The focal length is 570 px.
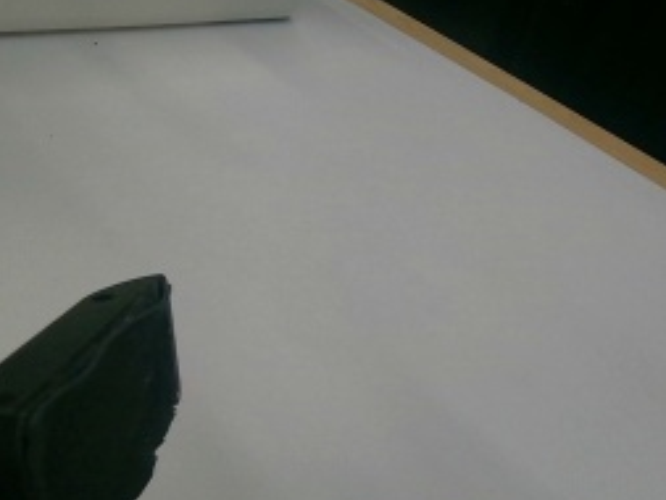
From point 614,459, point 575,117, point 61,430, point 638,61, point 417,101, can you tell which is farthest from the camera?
point 638,61

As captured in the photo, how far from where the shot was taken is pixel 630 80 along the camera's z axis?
156.4 centimetres

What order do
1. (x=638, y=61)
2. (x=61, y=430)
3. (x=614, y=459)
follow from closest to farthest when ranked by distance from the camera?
(x=61, y=430) → (x=614, y=459) → (x=638, y=61)

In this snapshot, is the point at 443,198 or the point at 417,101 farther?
the point at 417,101

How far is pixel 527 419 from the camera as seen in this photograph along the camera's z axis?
0.212m

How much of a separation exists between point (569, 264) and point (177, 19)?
0.974ft

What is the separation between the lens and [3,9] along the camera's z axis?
1.073 ft

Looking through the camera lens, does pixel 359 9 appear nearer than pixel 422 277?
No

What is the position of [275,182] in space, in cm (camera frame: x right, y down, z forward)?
(-2.8, -3.3, 29.1)

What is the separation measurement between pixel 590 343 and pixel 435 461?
10.7 centimetres

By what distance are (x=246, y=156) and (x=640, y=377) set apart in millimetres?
218

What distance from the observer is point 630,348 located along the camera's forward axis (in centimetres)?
25.4

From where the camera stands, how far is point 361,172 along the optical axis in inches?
12.44

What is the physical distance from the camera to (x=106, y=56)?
348mm

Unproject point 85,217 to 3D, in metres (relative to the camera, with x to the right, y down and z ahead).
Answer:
(-0.100, -0.013, 0.243)

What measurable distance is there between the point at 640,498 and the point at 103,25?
378 mm

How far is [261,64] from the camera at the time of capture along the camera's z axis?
0.387 meters

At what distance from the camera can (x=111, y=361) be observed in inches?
2.87

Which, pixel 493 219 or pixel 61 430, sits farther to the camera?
pixel 493 219

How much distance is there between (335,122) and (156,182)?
0.411ft

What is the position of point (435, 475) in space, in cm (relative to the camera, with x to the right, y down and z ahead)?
(3.4, 7.5, 18.6)

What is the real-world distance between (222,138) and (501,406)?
196mm

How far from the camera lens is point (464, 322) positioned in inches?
9.60
